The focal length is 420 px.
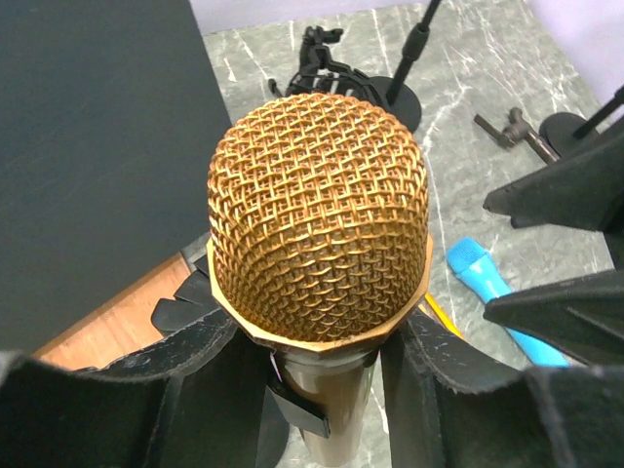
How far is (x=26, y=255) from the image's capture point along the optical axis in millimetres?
350

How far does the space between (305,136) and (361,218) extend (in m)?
0.021

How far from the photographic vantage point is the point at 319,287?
8.6cm

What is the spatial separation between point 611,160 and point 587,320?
0.106 metres

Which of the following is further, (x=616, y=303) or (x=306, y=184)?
(x=616, y=303)

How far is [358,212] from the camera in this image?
0.082 meters

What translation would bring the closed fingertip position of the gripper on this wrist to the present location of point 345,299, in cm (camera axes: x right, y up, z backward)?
(0.1, 0.5, 6.2)

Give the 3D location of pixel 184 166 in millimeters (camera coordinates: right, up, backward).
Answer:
(-115, 62, -394)

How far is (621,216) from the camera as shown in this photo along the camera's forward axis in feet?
0.778

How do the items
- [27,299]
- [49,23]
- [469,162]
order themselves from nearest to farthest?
[49,23]
[27,299]
[469,162]

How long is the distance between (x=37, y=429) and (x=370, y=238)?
0.200 feet

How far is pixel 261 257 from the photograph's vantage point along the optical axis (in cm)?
8.5

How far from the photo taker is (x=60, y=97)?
1.004 ft

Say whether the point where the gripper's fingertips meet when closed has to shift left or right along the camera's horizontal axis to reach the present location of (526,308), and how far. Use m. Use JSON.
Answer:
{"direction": "right", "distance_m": 0.093}

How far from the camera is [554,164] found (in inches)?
9.46

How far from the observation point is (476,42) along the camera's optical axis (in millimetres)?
716

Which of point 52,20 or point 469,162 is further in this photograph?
point 469,162

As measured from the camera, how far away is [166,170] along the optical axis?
38.3 cm

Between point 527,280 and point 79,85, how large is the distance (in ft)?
1.755

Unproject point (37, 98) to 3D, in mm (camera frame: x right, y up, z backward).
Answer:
(-185, 91, -298)

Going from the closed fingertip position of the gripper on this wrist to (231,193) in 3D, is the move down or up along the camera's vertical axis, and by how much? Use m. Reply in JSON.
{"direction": "up", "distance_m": 0.027}

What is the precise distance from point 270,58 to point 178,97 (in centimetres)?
31.2

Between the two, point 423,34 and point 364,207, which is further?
point 423,34

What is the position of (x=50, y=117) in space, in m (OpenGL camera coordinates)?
(-0.182, 0.082, -0.308)

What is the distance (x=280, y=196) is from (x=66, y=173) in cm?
31.1

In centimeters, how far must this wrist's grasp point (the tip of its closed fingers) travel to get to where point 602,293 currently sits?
11.4

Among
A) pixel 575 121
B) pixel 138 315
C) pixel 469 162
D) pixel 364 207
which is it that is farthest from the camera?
pixel 575 121
